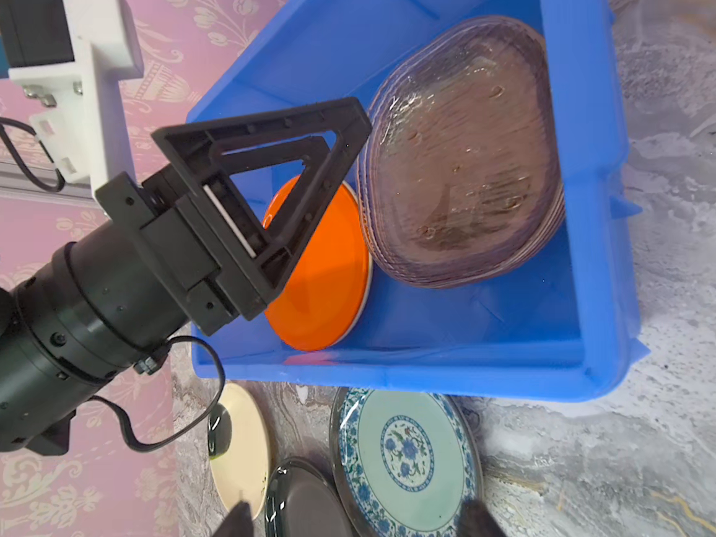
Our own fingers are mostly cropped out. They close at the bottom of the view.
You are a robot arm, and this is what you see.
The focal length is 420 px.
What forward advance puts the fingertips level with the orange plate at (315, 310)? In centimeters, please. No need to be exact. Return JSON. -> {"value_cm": 27}
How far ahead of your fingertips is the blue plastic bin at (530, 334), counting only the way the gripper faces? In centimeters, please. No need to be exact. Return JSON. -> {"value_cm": 16}
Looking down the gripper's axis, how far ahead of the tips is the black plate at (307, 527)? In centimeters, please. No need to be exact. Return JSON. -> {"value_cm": 21}
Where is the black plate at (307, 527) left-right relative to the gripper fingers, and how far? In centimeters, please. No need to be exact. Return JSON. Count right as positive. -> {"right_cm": -5}
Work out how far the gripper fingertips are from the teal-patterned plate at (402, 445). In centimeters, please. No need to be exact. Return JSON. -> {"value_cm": 25}
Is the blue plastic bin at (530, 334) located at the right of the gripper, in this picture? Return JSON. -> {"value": true}
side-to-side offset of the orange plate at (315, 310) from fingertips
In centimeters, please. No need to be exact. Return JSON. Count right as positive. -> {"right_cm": -4}
